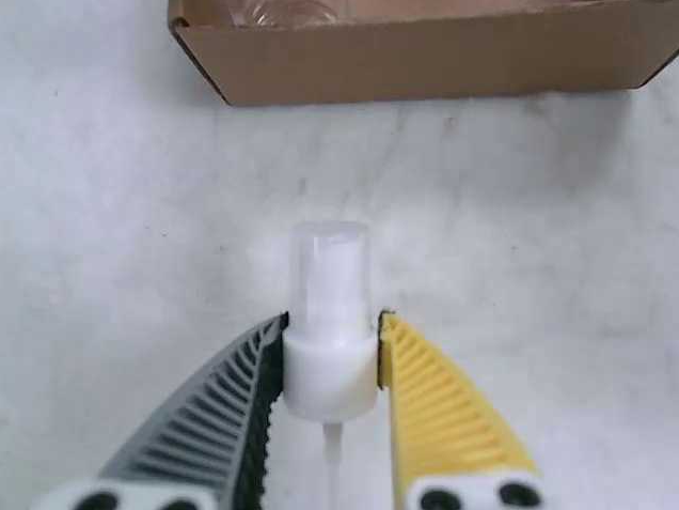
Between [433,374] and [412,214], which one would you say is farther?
[412,214]

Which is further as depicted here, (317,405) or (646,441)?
(646,441)

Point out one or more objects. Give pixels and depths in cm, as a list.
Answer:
- cardboard box [425,57]: 15.8 cm

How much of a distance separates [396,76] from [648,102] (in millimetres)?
99

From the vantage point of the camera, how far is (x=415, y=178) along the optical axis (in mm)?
186

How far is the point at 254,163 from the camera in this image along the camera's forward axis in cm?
19.4

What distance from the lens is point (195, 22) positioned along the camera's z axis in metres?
0.15

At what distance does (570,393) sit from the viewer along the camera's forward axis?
0.542 ft

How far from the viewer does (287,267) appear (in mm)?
184

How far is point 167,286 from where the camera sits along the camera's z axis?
18.7 cm

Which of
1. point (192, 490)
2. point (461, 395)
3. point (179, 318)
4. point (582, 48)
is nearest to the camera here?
point (192, 490)

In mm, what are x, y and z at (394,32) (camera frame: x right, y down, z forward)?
(17, -67, 145)

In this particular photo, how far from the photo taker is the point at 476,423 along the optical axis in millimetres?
92

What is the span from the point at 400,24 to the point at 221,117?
0.09 meters

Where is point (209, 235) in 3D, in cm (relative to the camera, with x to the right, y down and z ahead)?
(-5.1, -0.8, 19.0)

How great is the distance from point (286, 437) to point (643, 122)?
0.579 feet

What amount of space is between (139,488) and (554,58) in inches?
6.53

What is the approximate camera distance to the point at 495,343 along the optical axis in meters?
0.17
